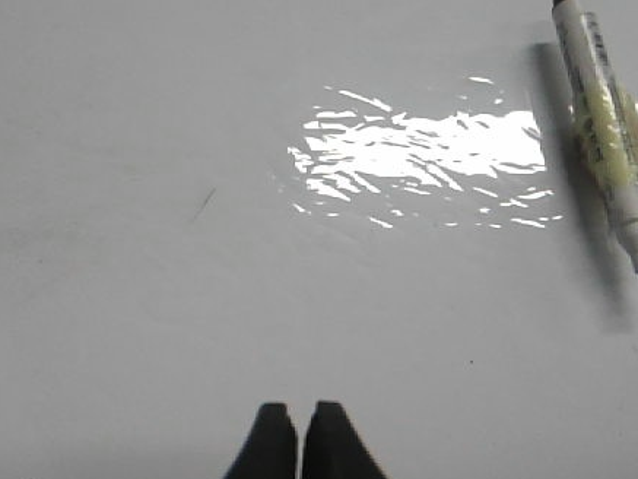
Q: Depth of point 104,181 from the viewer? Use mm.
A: Maybe 289 mm.
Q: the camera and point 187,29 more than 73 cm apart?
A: nope
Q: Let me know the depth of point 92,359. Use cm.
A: Close to 26.1 cm.
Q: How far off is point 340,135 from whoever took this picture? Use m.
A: 0.302 m from the camera.
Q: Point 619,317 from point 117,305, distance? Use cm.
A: Straight line: 18.9 cm.
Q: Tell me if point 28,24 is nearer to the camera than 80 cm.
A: yep
